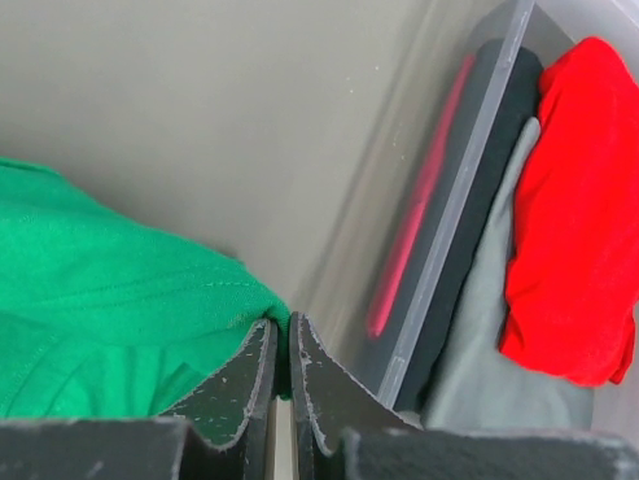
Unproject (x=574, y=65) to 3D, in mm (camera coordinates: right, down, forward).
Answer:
(182, -125, 372)

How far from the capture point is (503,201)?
0.354m

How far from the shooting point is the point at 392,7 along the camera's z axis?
382mm

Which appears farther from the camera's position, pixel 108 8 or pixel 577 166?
pixel 577 166

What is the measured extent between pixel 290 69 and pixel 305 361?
10.96 inches

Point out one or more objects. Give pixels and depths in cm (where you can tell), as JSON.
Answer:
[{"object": "clear plastic bin", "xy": [491, 131]}, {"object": "red t-shirt", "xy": [603, 223], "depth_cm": 36.8}]

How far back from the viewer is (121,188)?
29.3 cm

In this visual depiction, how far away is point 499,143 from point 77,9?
27.6 cm

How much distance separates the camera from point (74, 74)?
28.2 centimetres

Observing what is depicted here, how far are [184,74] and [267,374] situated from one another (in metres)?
0.260

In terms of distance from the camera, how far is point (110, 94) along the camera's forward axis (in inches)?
11.47

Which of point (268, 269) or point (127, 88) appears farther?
point (268, 269)

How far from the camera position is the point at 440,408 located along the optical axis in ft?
1.101

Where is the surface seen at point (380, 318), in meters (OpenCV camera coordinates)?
(0.039, 0.051, 0.332)

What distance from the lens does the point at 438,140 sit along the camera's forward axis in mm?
370

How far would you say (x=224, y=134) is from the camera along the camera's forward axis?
1.060 ft

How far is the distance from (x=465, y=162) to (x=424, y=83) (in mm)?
124
